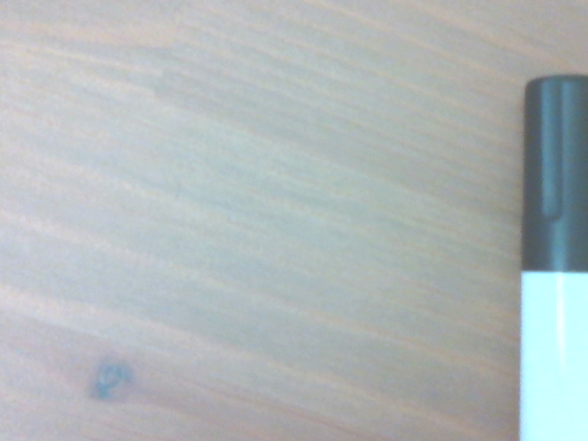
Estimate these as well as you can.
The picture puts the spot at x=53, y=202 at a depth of 16.6 centimetres.
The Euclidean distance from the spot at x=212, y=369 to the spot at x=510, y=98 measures 7.8 centimetres.
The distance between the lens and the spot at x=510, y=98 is 16.6 centimetres.
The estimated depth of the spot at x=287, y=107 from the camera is 16.6 centimetres.
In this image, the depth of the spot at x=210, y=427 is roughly 16.5 centimetres.
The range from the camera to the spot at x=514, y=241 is 16.5 centimetres.
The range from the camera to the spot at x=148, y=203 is 16.6 centimetres.
